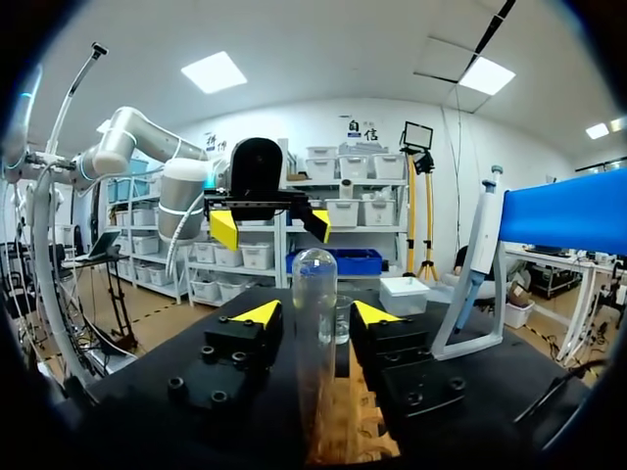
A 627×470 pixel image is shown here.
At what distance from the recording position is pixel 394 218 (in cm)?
211.9

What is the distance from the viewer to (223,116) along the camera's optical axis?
8.276 ft

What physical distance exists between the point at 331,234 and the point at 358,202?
73.8 cm

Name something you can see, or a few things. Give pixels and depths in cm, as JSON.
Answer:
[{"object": "test tube", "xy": [315, 342], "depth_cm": 10.0}]

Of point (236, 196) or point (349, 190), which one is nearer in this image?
point (236, 196)

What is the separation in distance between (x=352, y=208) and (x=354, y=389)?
1620 millimetres

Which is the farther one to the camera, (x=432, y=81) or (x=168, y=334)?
(x=432, y=81)

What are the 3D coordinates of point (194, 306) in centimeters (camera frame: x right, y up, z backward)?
(-147.3, -94.1, -203.0)

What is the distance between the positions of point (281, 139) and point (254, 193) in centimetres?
179.4

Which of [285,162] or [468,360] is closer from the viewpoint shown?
[468,360]

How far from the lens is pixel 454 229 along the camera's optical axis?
212.4 centimetres

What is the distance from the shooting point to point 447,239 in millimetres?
2141

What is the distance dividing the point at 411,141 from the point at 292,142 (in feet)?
4.776

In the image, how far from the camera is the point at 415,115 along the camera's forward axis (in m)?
2.177

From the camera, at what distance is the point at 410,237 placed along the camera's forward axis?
161.8cm

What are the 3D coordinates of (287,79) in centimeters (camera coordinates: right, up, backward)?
(-34.5, 171.3, -191.5)

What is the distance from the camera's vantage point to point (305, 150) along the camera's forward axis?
7.755ft

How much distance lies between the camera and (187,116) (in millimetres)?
2376
